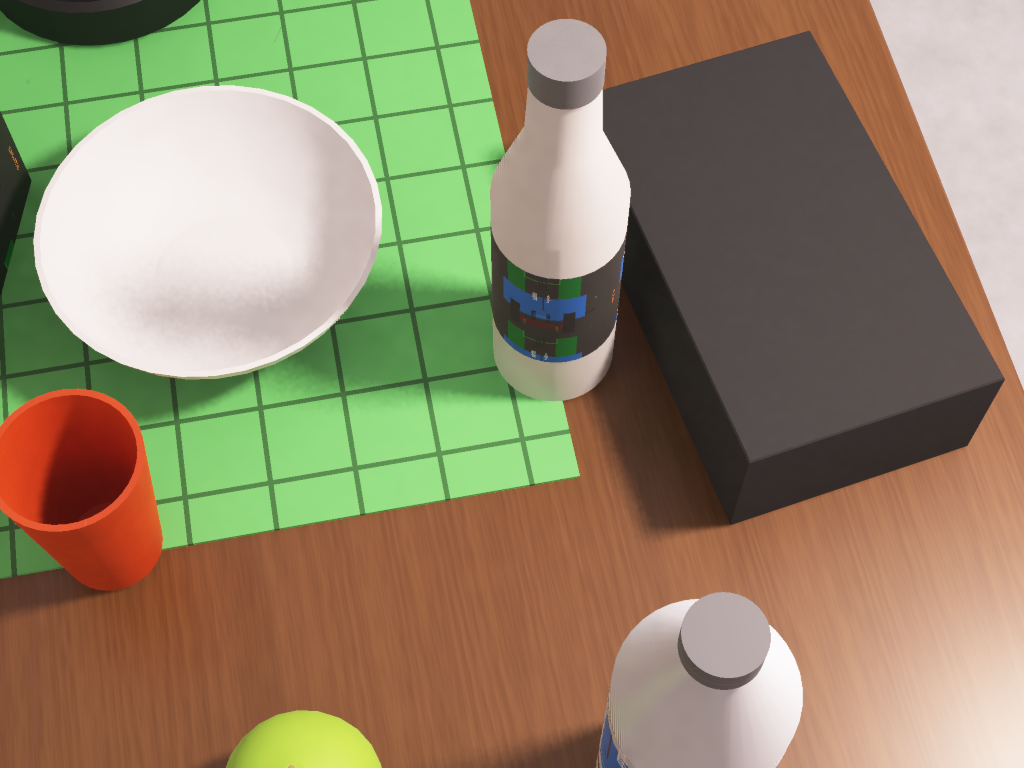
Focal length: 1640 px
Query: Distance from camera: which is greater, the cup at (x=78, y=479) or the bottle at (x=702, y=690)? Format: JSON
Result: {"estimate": "cup"}
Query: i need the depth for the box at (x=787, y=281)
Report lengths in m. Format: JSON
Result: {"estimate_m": 0.76}
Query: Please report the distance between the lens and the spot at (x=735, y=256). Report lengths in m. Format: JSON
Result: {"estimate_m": 0.77}
